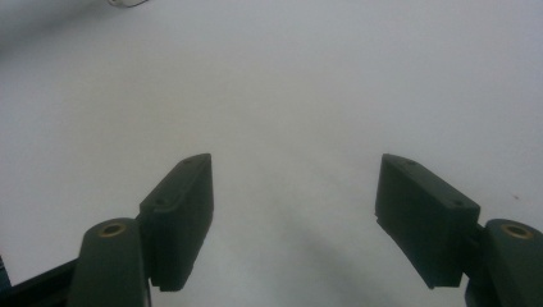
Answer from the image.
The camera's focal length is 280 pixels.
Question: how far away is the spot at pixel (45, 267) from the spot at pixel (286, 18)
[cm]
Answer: The straight-line distance between the spot at pixel (286, 18) and the spot at pixel (45, 267) is 29.1 cm.

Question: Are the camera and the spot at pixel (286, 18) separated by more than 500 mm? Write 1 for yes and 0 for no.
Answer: 0

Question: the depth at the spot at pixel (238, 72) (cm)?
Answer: Along the camera's viewing axis, the spot at pixel (238, 72) is 25.2 cm out.

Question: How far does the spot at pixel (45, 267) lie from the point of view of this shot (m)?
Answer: From the viewpoint of this photo, the spot at pixel (45, 267) is 0.165 m away.

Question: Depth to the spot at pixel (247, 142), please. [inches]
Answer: The spot at pixel (247, 142) sits 8.0 in from the camera.

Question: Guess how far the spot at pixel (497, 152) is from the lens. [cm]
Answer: The distance between the lens and the spot at pixel (497, 152) is 17.8 cm.

